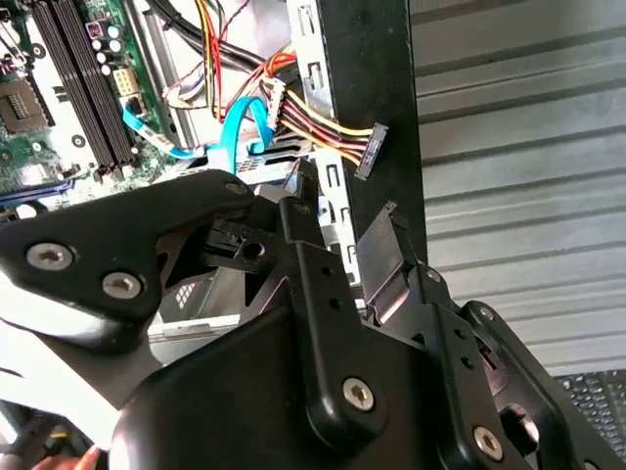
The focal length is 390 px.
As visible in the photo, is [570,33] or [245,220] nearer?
[245,220]

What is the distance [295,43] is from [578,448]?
16.6 centimetres

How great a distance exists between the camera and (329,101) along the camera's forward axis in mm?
174

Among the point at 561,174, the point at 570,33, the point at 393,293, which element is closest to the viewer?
the point at 393,293

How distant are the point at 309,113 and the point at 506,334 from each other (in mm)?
116

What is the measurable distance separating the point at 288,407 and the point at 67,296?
4.0cm

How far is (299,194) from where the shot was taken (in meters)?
0.134

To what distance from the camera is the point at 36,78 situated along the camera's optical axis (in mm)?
321

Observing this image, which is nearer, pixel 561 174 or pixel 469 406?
pixel 469 406

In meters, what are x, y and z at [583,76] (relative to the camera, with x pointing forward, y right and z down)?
(0.320, 0.228, -0.131)

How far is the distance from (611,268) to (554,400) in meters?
0.401

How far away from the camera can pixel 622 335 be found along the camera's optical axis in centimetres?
44.0

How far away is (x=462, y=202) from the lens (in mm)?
376

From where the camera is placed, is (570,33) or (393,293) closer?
(393,293)

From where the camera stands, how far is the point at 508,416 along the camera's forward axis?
100mm

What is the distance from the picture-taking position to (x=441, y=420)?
0.074m

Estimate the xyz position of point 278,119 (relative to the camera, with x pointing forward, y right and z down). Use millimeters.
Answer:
(177, -15, -52)

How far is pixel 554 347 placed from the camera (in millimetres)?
451

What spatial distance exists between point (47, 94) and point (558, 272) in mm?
518

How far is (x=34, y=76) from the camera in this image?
320 millimetres

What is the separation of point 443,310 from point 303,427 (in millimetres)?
55

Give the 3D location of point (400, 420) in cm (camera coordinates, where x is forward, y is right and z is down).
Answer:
(7.2, 1.7, 3.5)

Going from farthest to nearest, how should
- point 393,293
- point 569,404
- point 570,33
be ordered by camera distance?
1. point 570,33
2. point 393,293
3. point 569,404
